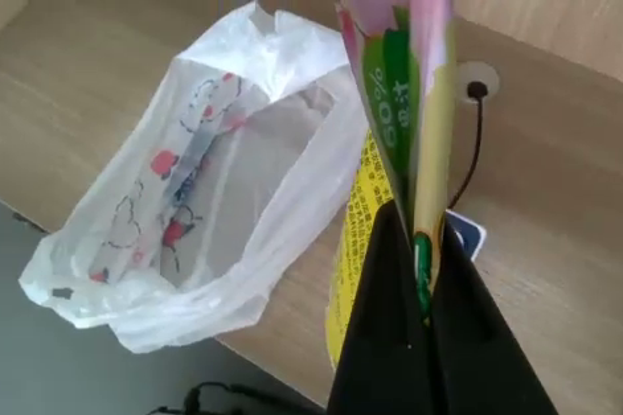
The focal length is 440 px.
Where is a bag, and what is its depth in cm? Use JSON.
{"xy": [200, 210], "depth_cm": 48.5}
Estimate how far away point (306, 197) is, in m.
0.42
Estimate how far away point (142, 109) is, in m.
0.51
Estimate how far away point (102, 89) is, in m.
0.53
